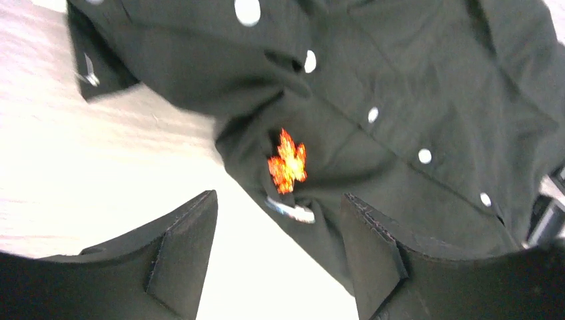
For a loop over y counting down from height-1 in top-left-origin pixel coordinates, which is reached first, the brooch @ (288, 162) or the small silvery pin @ (290, 211)?
Answer: the small silvery pin
Dragging the garment @ (413, 87) to the left in the image: toward the centre or away from the centre?
Answer: toward the centre
